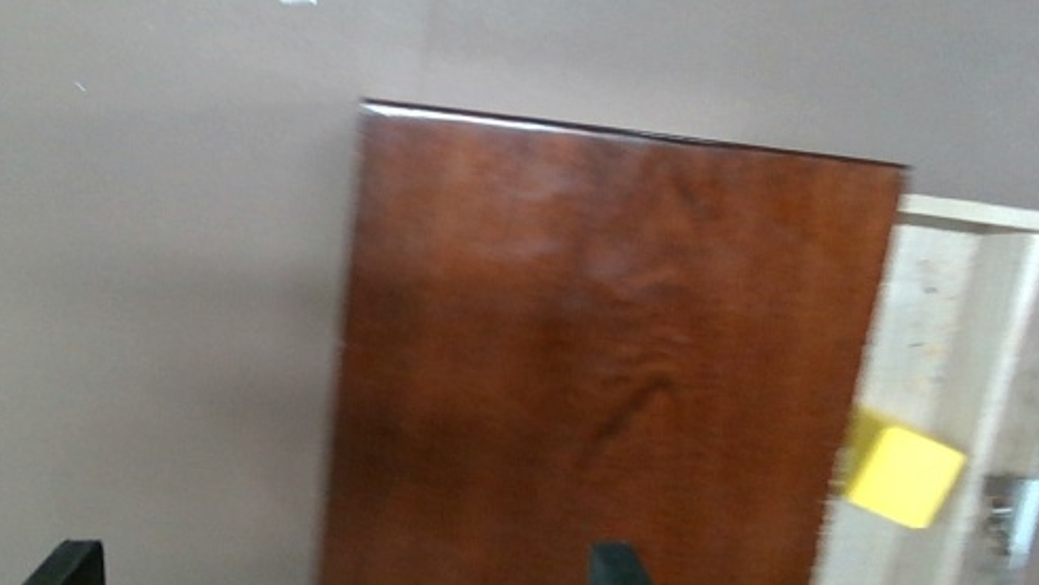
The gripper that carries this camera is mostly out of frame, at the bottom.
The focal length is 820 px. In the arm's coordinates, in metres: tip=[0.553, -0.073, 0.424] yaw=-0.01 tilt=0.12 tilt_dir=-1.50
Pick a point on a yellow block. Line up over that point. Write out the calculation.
Yellow block: pixel (902, 474)
Going straight down, the gripper lands at: (371, 296)
Offset right in the picture ≈ 0.287 m
Offset up in the picture ≈ -0.118 m
Picture right, in the arm's axes = (cos(yaw), sin(yaw)) = (cos(-0.01), sin(-0.01)) = (1.000, -0.010)
Picture up, in the arm's axes = (-sin(yaw), cos(yaw)) = (0.010, 1.000)
Move = offset right × picture right + offset up × picture up = 0.287 × (1.000, -0.010) + (-0.118) × (0.010, 1.000) = (0.286, -0.121) m
New position = tip + move = (0.553, -0.073) + (0.286, -0.121) = (0.839, -0.194) m
Length of the move = √(0.286² + (-0.121)²) = 0.311 m
Lined up before the move (within 0.02 m)? 0.311 ≥ 0.02, so no
